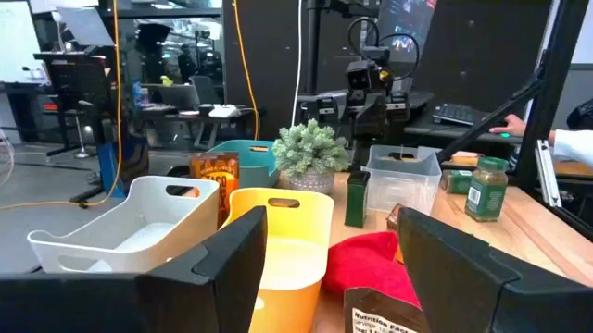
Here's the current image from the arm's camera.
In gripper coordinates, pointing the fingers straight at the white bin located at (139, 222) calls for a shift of 0.255 metres left and 0.175 metres down.
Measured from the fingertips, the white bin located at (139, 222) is 0.432 metres away.
